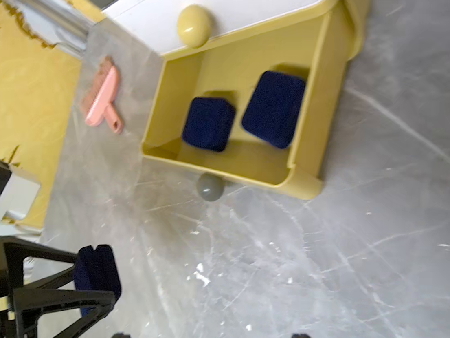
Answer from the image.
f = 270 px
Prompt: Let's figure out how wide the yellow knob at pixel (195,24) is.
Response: I'd put it at 2.9 centimetres.

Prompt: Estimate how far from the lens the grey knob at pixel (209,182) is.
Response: It's roughly 27.5 centimetres from the lens.

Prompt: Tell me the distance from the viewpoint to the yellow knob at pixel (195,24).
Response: 21.9 centimetres.

